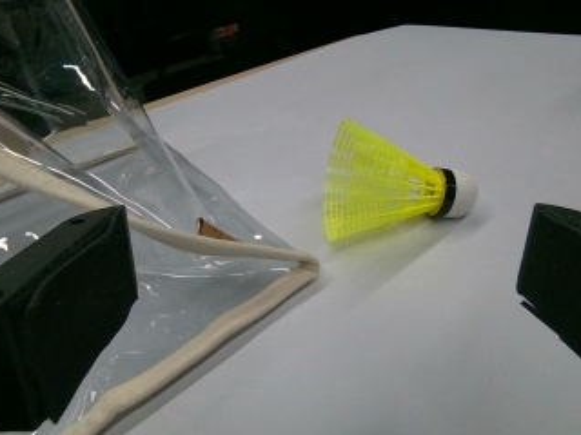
- Can you estimate how far the spot at (458, 80) is from the spot at (282, 183), in cm?
= 25.0
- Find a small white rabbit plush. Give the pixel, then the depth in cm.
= Not visible.
- Order the spot at (487, 115) and the shuttlecock by distance to the camera: which is closest?
= shuttlecock
